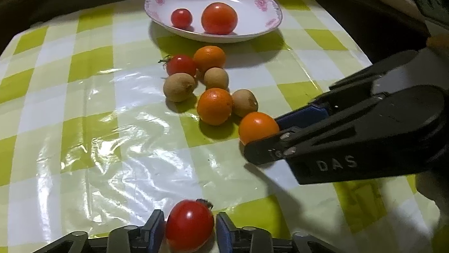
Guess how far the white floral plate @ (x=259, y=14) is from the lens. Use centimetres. around 27.8 cm
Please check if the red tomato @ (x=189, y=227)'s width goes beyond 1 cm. yes
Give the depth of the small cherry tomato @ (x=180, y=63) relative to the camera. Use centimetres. around 21.1 cm
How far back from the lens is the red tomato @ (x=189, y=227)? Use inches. around 5.1 in
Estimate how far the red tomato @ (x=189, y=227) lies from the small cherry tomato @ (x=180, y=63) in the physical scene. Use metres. around 0.151 m
